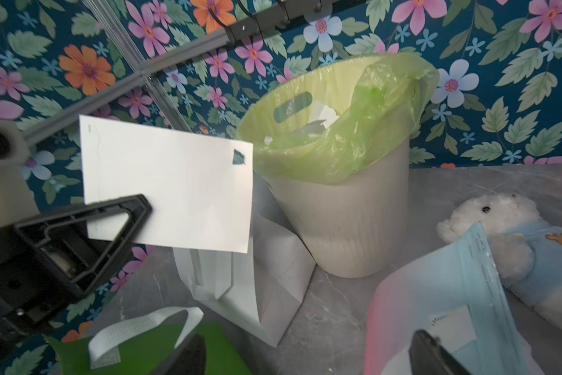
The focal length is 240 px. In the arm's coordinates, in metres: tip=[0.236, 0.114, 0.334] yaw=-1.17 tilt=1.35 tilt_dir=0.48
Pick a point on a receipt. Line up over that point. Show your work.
Receipt: pixel (170, 185)
Going straight down, the gripper lands: below the picture
Offset right in the picture ≈ -0.099 m
Offset up in the picture ≈ 0.109 m
Picture right, in the arm's axes = (cos(yaw), sin(yaw)) = (cos(-1.17), sin(-1.17)) = (0.390, -0.921)
Picture up, in the arm's axes = (-sin(yaw), cos(yaw)) = (0.921, 0.390)
Move = offset right × picture right + offset up × picture up = -0.099 × (0.390, -0.921) + 0.109 × (0.921, 0.390) = (0.062, 0.134) m
Goal = tip + move = (0.236, 0.114) + (0.062, 0.134) = (0.298, 0.248) m
Length of the move = √(0.062² + 0.134²) = 0.148 m
Lined up already (within 0.02 m)? 0.148 ≥ 0.02, so no
